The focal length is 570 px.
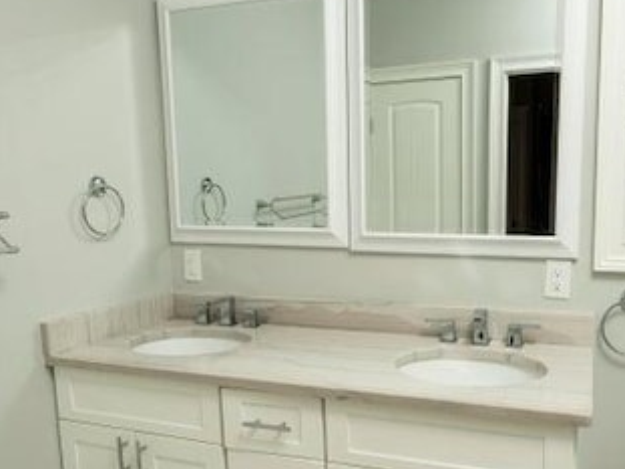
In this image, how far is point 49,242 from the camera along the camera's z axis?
1657mm

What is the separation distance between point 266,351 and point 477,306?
0.62 m

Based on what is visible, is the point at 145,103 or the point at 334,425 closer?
the point at 334,425

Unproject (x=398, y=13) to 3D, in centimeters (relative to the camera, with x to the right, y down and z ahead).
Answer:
(26, -64, 168)

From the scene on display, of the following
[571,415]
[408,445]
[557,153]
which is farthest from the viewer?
[557,153]

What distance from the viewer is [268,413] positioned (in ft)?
4.45

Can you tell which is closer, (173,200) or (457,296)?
(457,296)

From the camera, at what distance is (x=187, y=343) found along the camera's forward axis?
1872mm

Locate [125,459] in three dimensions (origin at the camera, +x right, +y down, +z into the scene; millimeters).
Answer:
(-489, 606, 1549)

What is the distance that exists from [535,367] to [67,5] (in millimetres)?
1601

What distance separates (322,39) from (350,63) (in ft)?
0.39

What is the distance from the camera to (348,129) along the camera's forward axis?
1.75m

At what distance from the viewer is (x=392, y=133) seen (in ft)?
5.62

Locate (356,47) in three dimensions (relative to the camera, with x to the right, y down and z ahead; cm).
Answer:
(14, -55, 172)

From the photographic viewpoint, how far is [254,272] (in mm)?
1943

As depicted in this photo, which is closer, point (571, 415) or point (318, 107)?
point (571, 415)

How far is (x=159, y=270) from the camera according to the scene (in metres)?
2.04

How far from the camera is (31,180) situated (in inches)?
63.4

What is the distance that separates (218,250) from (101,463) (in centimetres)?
74

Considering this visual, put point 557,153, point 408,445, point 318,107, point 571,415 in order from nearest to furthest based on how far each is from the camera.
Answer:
1. point 571,415
2. point 408,445
3. point 557,153
4. point 318,107

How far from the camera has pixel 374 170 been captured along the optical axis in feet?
5.70

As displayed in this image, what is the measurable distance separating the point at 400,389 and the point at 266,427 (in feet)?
1.19

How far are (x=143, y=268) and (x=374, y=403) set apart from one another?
1.04m
